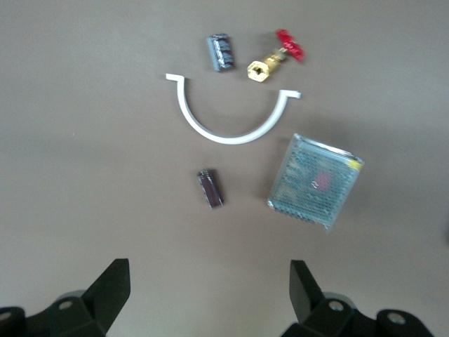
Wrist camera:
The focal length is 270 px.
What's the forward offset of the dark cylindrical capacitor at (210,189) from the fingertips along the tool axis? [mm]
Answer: 292
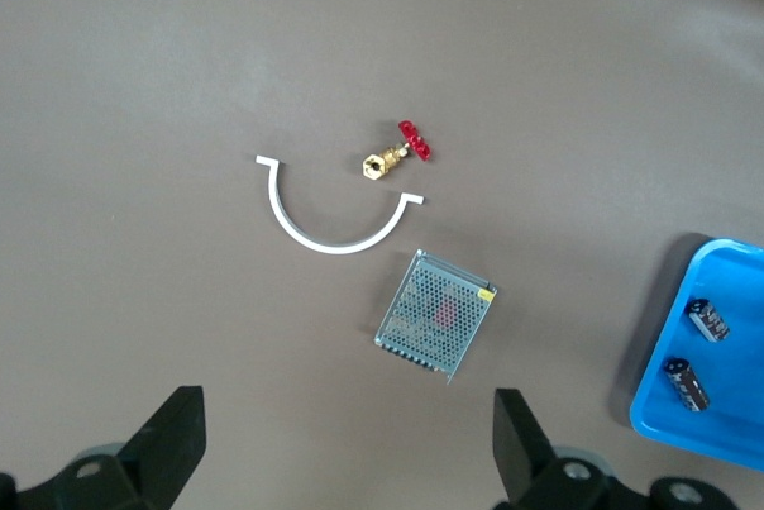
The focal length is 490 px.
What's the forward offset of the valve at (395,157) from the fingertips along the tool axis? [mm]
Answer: 403
